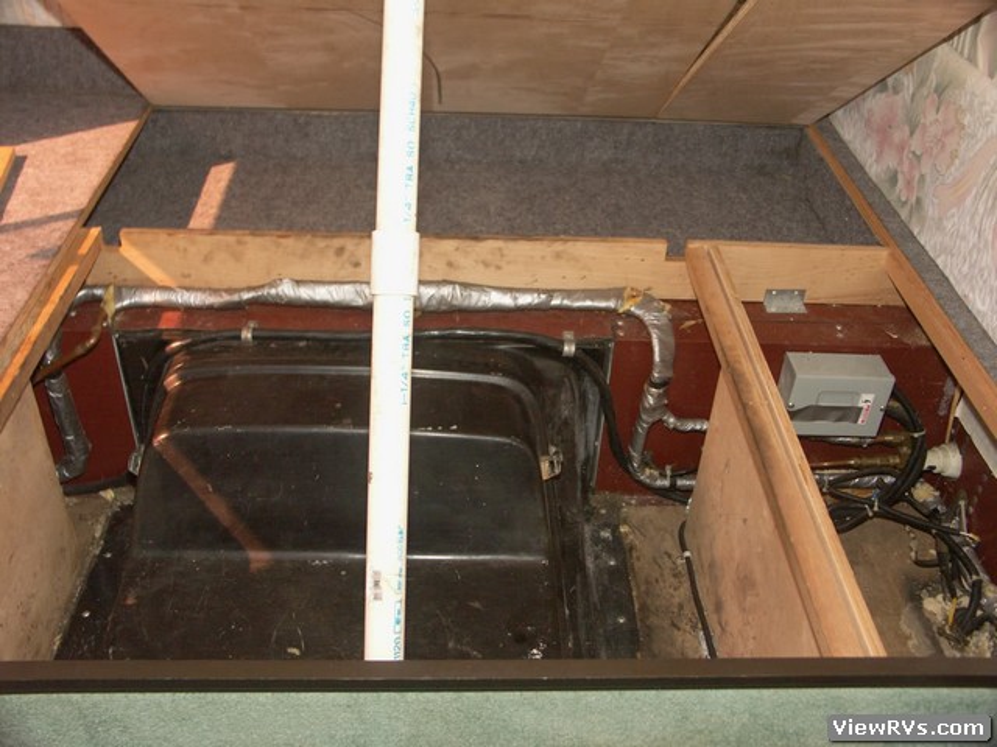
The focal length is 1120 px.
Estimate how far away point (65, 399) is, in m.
1.812
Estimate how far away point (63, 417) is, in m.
1.812
